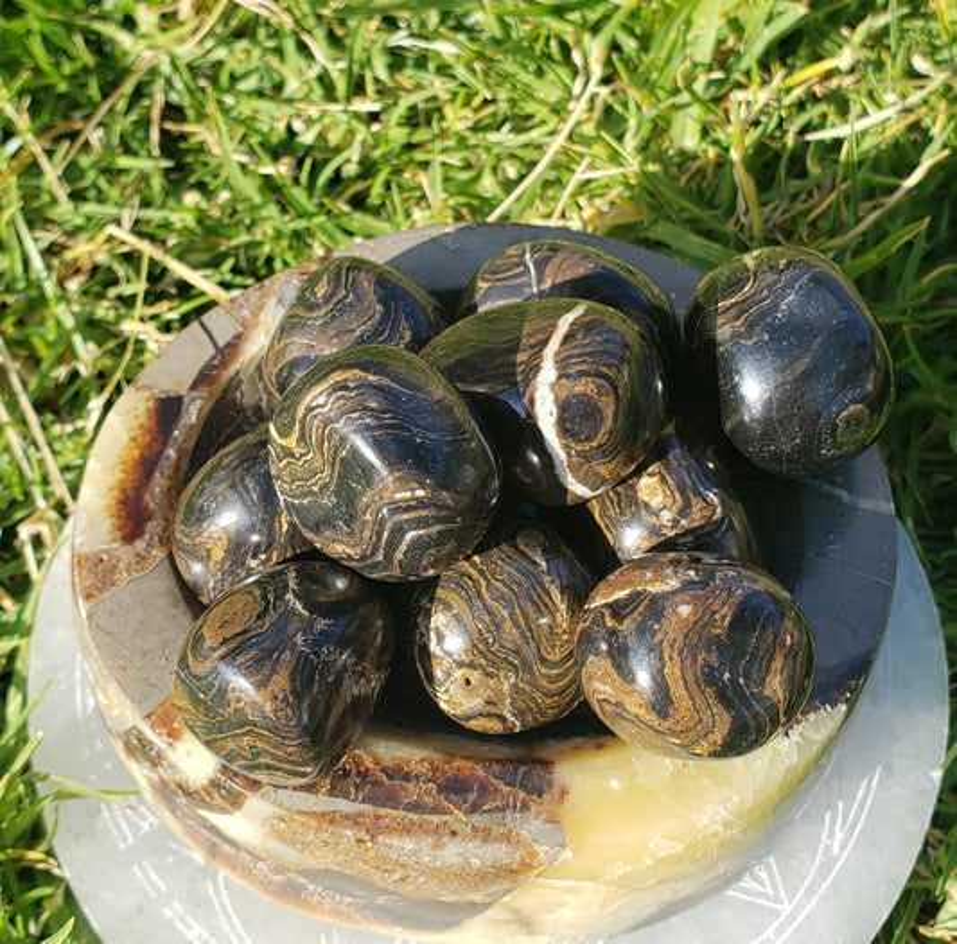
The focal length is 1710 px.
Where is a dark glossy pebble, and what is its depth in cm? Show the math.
Position in the image: (559, 392)
Edge pixels: (456, 322), (647, 453)
Apparent size = sqrt((647 - 456)**2 + (453 - 322)**2) = 232 px
Actual size ~ 2.8 cm
Distance from the camera = focal length * actual size / apparent size = 1710 * 2.8 / 232 = 20.6 cm
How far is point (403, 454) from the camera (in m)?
0.198
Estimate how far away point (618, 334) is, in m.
0.206
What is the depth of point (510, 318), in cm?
21.2
